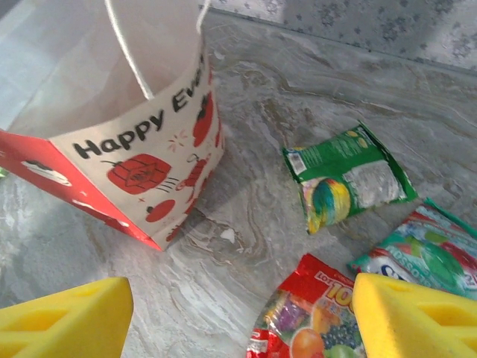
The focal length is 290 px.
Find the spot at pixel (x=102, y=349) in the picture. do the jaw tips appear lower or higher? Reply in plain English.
In the picture, the jaw tips appear higher than the spot at pixel (x=102, y=349).
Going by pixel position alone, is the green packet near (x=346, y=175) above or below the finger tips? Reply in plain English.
The green packet near (x=346, y=175) appears above the finger tips in the frame.
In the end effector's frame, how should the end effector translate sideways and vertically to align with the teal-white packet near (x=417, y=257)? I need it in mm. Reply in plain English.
It's 207 mm to the right and 154 mm down.
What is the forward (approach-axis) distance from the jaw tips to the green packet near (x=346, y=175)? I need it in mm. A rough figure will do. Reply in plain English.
Something like 278 mm.
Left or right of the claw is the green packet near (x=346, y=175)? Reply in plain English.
Right, as far as I can tell.
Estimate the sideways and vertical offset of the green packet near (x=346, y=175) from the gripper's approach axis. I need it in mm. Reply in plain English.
The sideways and vertical offset from the gripper's axis to the green packet near (x=346, y=175) is 141 mm to the right and 87 mm down.
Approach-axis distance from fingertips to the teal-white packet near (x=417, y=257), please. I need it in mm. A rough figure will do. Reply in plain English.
Still 195 mm.
